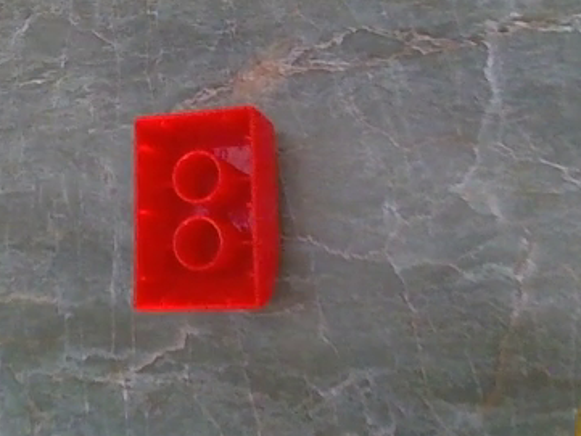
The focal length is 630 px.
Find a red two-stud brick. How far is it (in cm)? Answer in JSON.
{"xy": [205, 209], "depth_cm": 15.6}
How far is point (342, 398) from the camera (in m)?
0.157
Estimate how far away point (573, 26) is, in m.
0.155
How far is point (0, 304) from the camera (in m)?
0.188
